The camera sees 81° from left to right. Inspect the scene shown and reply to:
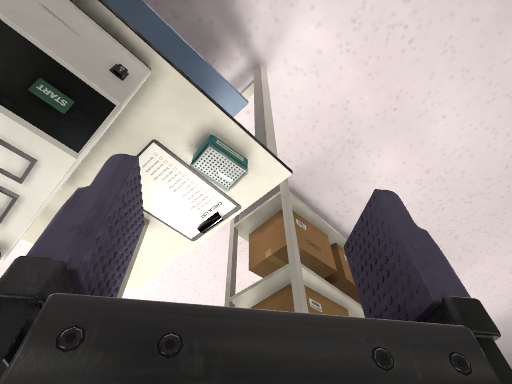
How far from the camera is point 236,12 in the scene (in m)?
1.363

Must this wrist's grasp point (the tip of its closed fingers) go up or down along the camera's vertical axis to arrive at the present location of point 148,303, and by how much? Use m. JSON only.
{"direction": "down", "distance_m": 0.017}

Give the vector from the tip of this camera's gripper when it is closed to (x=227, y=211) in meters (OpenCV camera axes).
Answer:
(-0.086, 0.052, 0.779)

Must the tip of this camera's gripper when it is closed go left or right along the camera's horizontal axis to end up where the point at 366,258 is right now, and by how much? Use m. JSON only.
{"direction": "right", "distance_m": 0.047}

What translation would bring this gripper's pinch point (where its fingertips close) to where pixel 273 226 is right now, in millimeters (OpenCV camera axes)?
(111, 211, 1760)

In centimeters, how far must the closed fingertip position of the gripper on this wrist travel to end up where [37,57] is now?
46.9

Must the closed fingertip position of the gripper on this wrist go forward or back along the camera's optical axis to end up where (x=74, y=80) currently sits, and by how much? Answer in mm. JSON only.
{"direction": "forward", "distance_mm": 319}

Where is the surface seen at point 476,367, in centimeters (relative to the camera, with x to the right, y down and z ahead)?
(4.7, 3.8, 6.4)

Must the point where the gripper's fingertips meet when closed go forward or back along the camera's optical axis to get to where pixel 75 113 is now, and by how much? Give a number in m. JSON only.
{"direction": "forward", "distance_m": 0.313}

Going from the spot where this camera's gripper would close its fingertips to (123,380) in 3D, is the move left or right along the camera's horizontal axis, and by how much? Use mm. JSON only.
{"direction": "left", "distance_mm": 22}

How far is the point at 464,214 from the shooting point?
7.196 ft

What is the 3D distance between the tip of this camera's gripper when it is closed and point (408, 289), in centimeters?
6.5

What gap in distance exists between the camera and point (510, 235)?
234.5 cm

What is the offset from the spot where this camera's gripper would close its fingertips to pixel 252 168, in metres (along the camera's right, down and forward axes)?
(-0.009, -0.070, 0.685)

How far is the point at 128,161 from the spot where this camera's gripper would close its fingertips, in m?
0.054

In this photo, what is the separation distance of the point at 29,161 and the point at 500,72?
2.024 m

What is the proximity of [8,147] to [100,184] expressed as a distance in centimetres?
43.9

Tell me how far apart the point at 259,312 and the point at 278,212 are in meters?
1.877

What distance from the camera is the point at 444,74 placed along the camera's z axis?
1.552 metres

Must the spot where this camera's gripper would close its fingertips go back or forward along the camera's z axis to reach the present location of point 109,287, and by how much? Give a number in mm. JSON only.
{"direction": "back", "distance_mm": 34}
